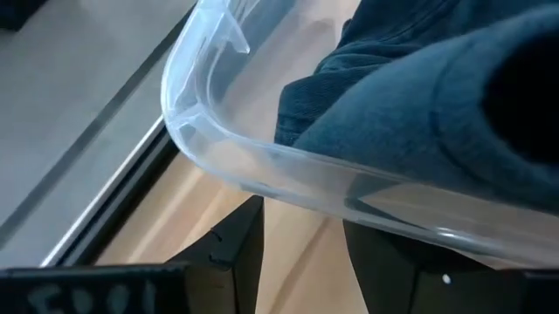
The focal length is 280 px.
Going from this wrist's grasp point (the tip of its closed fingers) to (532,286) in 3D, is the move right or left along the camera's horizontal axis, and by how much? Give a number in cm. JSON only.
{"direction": "right", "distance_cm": 2.2}

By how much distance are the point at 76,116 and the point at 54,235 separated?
2.044 ft

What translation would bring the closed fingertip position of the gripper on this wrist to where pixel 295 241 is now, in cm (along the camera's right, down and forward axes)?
(0.0, 3.9, 9.1)

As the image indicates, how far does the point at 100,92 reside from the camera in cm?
152.7

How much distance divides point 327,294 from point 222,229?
13.7 centimetres

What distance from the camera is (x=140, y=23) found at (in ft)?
5.50

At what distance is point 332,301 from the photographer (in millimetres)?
182

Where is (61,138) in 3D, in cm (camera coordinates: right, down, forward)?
(-114.4, -11.1, 145.2)

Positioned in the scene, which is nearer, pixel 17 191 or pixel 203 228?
pixel 203 228

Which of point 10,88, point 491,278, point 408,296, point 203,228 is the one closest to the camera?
point 491,278

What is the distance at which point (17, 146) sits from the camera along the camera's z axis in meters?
1.48

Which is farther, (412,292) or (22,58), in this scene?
(22,58)

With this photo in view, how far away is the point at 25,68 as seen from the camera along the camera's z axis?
5.568ft

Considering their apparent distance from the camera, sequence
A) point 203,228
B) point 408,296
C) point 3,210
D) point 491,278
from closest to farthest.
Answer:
1. point 491,278
2. point 408,296
3. point 203,228
4. point 3,210

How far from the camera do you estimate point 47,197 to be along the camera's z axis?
52.49 inches

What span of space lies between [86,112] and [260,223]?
5.778 feet

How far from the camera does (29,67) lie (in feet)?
5.56

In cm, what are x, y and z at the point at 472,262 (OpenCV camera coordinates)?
(4.2, 2.2, 6.1)

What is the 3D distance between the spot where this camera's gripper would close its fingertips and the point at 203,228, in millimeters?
131

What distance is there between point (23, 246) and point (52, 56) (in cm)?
113.6

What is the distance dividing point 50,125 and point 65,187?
0.41m

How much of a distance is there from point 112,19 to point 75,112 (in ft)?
2.15

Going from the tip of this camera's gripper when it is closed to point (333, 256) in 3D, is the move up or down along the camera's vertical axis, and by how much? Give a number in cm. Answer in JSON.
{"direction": "down", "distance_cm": 4.7}

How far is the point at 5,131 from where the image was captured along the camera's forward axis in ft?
5.04

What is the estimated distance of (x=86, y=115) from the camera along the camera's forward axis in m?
1.48

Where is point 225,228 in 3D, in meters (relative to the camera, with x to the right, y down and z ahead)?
(-0.015, 0.019, 0.076)

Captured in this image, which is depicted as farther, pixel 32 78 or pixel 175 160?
pixel 32 78
